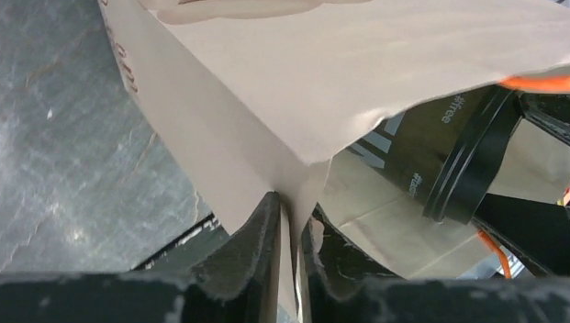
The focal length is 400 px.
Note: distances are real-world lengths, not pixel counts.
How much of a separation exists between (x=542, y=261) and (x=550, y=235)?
0.019m

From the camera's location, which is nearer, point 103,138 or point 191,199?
point 103,138

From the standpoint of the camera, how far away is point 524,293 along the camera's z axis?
3.2cm

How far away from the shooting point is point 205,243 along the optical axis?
41.8 centimetres

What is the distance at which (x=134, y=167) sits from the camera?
0.356 metres

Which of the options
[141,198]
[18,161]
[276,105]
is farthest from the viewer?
[141,198]

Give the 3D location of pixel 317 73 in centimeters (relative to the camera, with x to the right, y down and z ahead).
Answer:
(1.1, -3.1, 13.8)

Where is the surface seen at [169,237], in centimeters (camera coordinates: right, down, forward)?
(-11.4, 7.4, 39.5)

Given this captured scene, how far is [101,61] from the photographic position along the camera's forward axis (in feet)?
1.038

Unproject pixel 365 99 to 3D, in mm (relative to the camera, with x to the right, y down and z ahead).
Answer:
(26, -20, 125)

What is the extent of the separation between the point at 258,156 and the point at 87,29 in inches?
9.58

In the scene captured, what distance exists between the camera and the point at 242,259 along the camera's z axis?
0.084 metres

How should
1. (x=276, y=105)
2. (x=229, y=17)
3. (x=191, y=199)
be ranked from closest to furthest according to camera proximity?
(x=276, y=105) → (x=229, y=17) → (x=191, y=199)

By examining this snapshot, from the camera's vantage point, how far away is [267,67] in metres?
0.142

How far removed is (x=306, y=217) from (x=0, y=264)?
0.320m

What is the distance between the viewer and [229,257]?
8.5 cm

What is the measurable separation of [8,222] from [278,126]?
299 millimetres

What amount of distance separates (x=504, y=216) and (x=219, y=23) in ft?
0.633

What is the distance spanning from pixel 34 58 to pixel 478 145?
305 millimetres

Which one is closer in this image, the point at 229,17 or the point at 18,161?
the point at 229,17

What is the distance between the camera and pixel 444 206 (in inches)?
8.24

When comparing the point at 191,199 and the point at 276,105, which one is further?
the point at 191,199

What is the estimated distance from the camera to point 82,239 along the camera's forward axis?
351 mm
